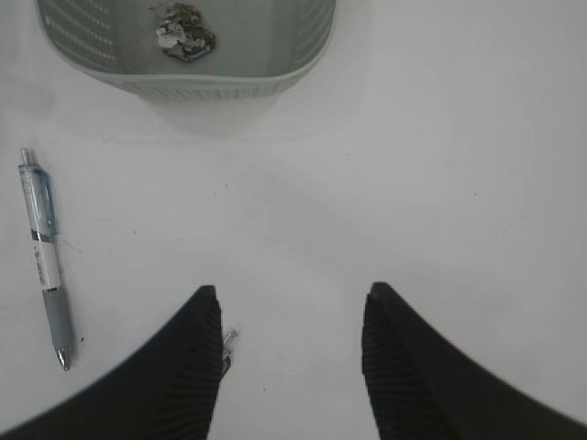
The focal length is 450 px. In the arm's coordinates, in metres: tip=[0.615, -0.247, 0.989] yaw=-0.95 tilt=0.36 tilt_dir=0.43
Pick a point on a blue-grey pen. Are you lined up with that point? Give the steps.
Blue-grey pen: at (44, 257)
Where the gripper would land: (265, 217)
Offset right in the image: about -0.145 m
Offset up in the image: about -0.022 m
Image right, in the arm's axes = (cos(yaw), sin(yaw)) = (cos(-0.95), sin(-0.95)) = (0.582, -0.813)
Image up, in the arm's axes = (-sin(yaw), cos(yaw)) = (0.813, 0.582)
Move = offset right * image right + offset up * image up = -0.145 * (0.582, -0.813) + (-0.022) * (0.813, 0.582) = (-0.102, 0.105) m
New position = tip + move = (0.615, -0.247) + (-0.102, 0.105) = (0.513, -0.142) m
Length of the move = sqrt((-0.102)^2 + 0.105^2) = 0.146 m
Lined up (within 0.02 m)? 0.146 >= 0.02, so no
